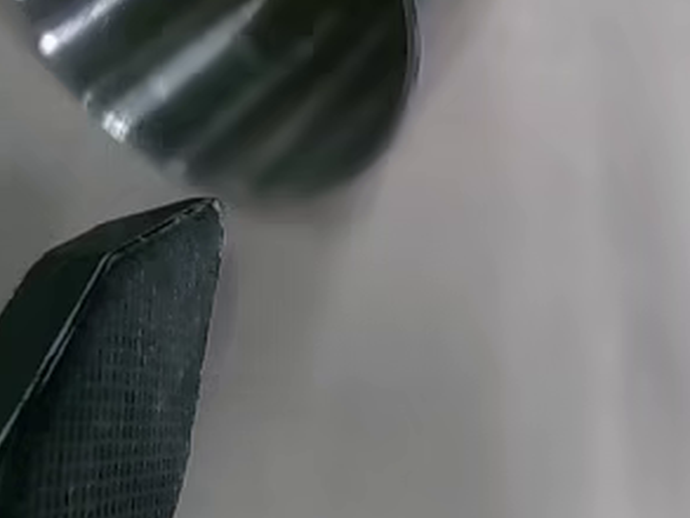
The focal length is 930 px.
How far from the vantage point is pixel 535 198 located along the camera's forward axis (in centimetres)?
17.2

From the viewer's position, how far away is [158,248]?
0.09 m

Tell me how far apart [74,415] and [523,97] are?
0.13 meters

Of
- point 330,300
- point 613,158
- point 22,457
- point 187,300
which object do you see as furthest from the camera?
point 613,158

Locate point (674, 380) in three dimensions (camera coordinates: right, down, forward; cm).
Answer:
(6.1, 2.2, 16.8)

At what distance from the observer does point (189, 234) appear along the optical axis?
0.10 meters

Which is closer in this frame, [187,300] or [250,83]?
[187,300]

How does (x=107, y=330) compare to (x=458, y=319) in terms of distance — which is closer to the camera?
(x=107, y=330)

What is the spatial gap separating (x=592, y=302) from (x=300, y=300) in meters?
0.06

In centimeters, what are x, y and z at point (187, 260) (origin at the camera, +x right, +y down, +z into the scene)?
(-1.5, 0.0, 9.4)

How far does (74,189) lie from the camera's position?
12.8 centimetres

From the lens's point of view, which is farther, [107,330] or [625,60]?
[625,60]

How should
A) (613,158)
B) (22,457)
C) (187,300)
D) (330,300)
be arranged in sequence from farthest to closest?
(613,158)
(330,300)
(187,300)
(22,457)

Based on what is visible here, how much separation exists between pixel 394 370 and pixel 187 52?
0.06m

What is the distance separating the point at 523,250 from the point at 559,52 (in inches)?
2.11

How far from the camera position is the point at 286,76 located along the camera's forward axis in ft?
0.51

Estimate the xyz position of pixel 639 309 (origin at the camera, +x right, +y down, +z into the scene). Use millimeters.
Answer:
(56, 10, 172)

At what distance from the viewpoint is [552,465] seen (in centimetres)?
14.7

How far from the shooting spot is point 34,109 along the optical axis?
13.0 cm

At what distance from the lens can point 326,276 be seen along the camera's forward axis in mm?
141

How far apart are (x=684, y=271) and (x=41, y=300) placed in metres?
0.14

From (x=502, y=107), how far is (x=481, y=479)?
0.07 metres

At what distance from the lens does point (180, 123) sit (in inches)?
5.56
